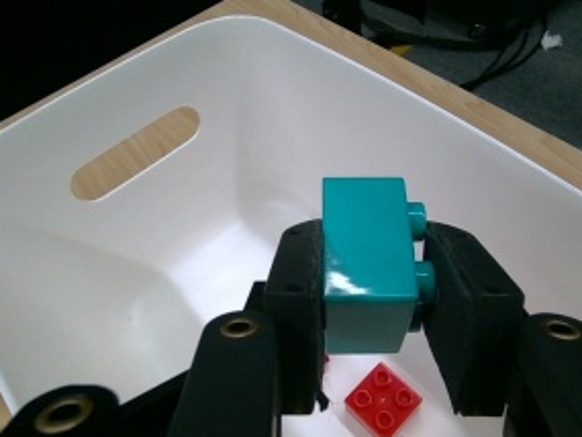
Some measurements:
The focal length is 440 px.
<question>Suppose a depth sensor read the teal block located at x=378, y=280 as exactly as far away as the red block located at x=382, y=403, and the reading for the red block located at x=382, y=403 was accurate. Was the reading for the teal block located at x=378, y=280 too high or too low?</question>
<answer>Too high</answer>
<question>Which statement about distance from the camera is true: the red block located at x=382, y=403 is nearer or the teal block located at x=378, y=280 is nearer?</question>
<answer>The teal block is nearer</answer>
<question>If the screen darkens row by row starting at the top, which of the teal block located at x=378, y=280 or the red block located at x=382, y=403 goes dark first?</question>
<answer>The teal block</answer>
